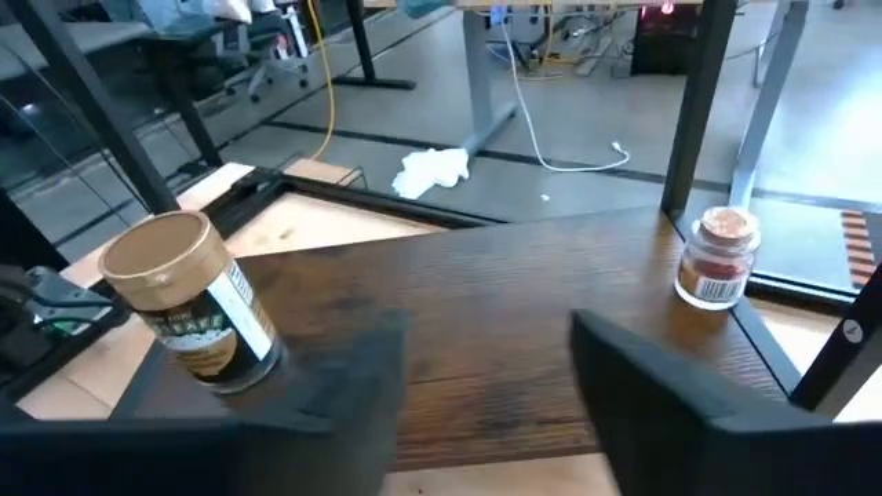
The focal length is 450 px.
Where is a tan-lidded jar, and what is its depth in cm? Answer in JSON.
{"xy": [167, 263], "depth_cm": 22.8}
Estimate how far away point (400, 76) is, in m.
3.26
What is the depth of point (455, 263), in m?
0.36
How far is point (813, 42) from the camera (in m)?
2.81
